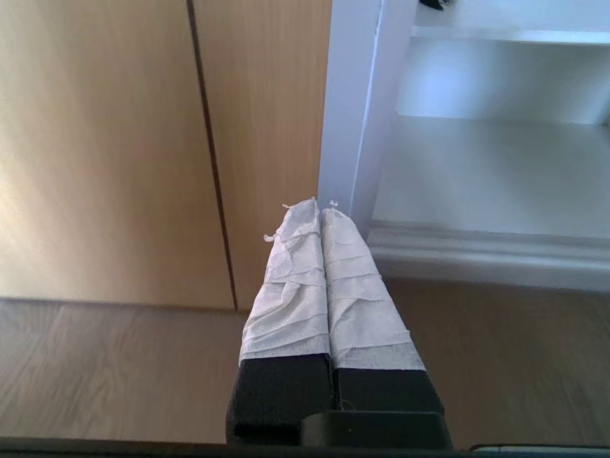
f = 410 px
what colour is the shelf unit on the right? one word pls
White

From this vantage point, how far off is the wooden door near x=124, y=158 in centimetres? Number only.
59.7

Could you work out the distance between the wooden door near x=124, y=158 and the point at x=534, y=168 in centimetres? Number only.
104.7

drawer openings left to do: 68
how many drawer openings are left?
There are 68 drawer openings left to do.

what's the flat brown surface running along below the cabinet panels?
It looks like a wood-grain floor.

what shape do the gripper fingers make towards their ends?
tapered, narrowing to blunt tips

